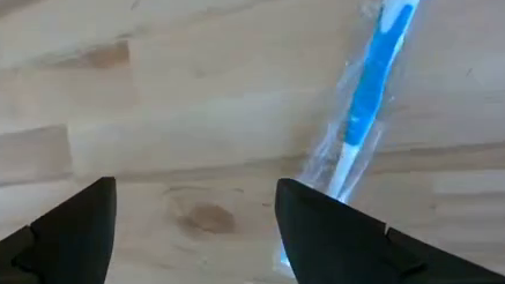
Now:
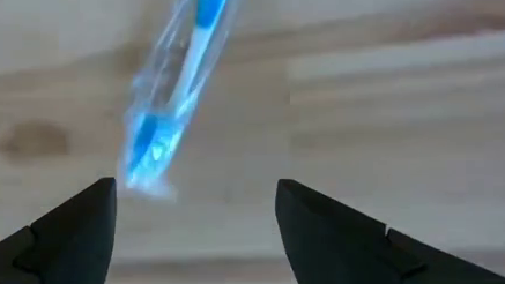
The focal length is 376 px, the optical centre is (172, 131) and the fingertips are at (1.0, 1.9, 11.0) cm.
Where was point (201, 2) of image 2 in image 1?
[349, 127]
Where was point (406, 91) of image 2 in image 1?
out of view
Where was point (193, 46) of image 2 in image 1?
[343, 159]
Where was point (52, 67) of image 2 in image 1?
[229, 165]
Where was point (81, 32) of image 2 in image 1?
[254, 142]
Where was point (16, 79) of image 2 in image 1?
[201, 172]
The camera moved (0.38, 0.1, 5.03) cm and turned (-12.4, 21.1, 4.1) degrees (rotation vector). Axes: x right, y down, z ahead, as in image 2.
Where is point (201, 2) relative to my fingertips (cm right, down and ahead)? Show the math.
Same point in image 1: (349, 127)
Lens distortion: small
With the camera's turn undone = (349, 127) rotated by (12.4, -21.1, -4.1) degrees = (198, 40)
Parallax in y = 40 - 2 = 38 px
Pixels from centre = 40 - 131 = -91 px
Depth = (focal length * move down - pixels from centre * move ahead) / parallax = (376 * 0.1 - (-91) * 5.03) / 38 = (37.6 - (-457.73)) / 38 = 495.33 / 38 = 13.0 cm
Right of the camera = (x - centre x) * depth / focal length = (201 - 172) * 13.0 / 376 = 1.0 cm
Down from the camera = (y - centre y) * depth / focal length = (2 - 131) * 13.0 / 376 = -4.5 cm
From the fingertips = (right, down, depth) - fingertips = (1.0, -4.5, 13.0) - (1.0, 1.9, 11.0) = (0.0, -6.4, 2.0) cm
Between the fingers? no
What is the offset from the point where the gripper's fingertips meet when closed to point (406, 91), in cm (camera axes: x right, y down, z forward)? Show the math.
Same point in image 1: out of view, so can't triangulate
Estimated depth: about 13.4 cm
Right of the camera = (x - centre x) * depth / focal length = (406 - 172) * 13.4 / 376 = 8.3 cm
Down from the camera = (y - centre y) * depth / focal length = (91 - 131) * 13.4 / 376 = -1.4 cm
From the fingertips = (right, down, depth) - fingertips = (8.3, -1.4, 13.4) - (1.0, 1.9, 11.0) = (7.3, -3.3, 2.4) cm
Between the fingers? no
